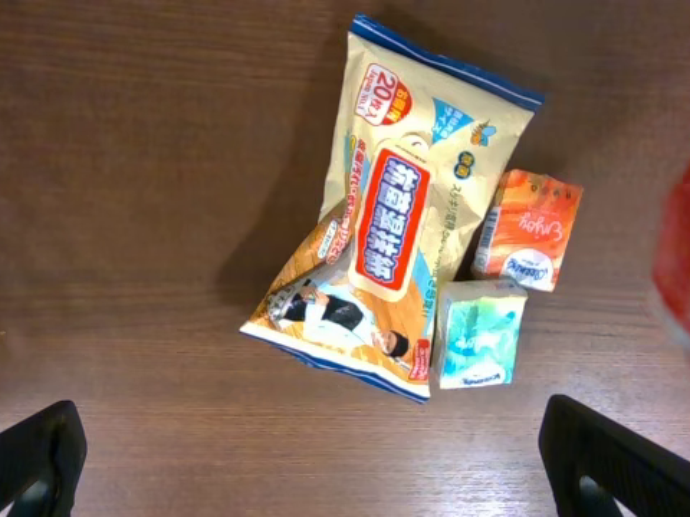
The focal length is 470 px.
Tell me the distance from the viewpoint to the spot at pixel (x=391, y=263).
302 millimeters

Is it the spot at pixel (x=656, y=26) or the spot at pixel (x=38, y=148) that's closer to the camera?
the spot at pixel (x=38, y=148)

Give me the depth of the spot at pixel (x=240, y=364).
331 millimeters

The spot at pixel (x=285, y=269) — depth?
296 millimeters

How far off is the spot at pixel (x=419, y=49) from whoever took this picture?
302 millimeters

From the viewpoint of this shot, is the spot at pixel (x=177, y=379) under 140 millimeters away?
no

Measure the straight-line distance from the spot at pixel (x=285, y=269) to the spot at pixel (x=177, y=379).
118 millimeters

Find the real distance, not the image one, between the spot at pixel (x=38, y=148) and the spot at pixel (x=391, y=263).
248 millimeters

